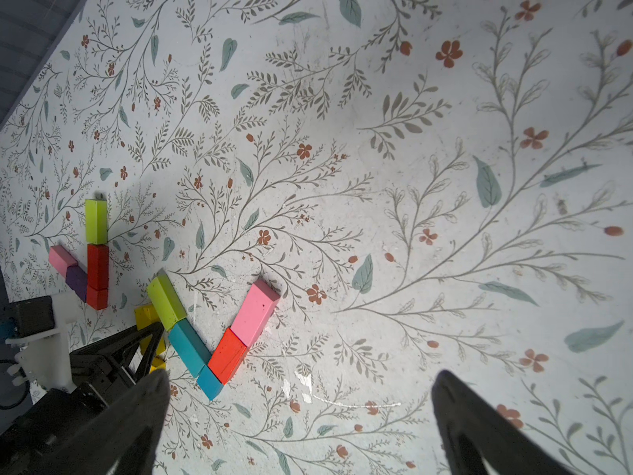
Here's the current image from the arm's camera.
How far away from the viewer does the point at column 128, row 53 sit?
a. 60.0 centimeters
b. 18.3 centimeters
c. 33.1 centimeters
c.
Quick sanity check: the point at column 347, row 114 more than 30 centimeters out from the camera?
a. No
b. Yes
a.
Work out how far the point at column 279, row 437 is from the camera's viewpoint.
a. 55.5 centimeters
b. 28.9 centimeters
b.
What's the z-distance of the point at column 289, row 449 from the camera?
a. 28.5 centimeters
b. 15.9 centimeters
a.
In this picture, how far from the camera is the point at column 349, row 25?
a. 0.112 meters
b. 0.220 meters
b.
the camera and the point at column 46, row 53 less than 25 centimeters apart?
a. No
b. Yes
a.
